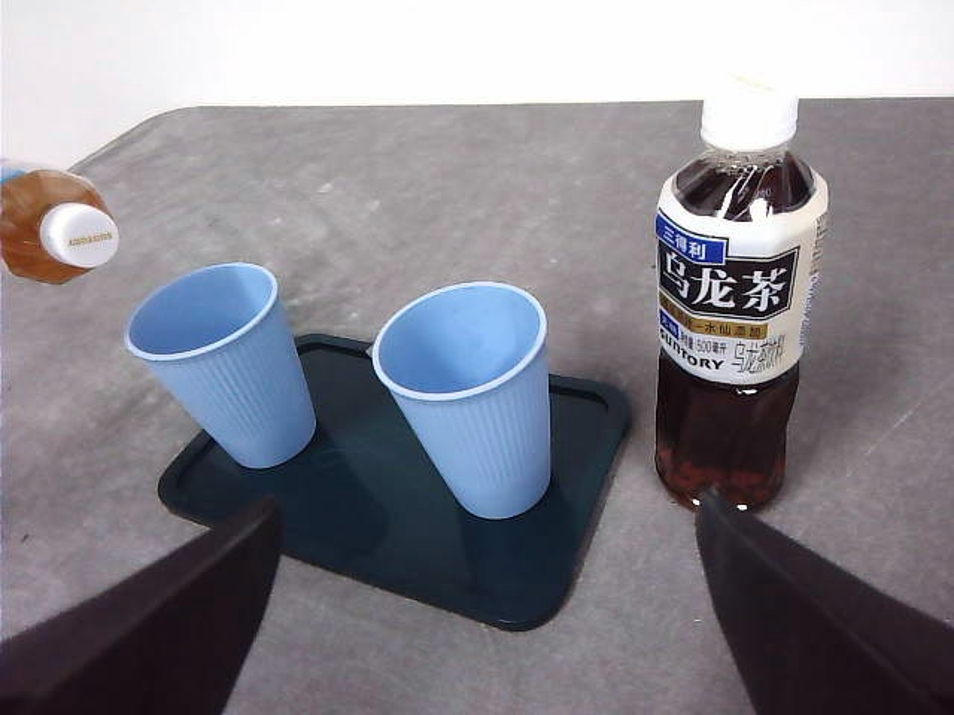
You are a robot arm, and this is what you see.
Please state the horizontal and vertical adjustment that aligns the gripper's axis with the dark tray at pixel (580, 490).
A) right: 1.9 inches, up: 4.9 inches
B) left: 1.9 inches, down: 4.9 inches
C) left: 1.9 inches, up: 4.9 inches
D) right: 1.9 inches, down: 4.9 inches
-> D) right: 1.9 inches, down: 4.9 inches
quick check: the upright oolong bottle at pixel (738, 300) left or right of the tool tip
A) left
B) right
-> B) right
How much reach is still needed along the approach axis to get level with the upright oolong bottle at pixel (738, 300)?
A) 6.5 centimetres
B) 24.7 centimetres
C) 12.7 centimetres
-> C) 12.7 centimetres
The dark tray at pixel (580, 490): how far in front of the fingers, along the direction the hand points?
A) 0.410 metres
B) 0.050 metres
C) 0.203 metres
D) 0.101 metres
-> C) 0.203 metres
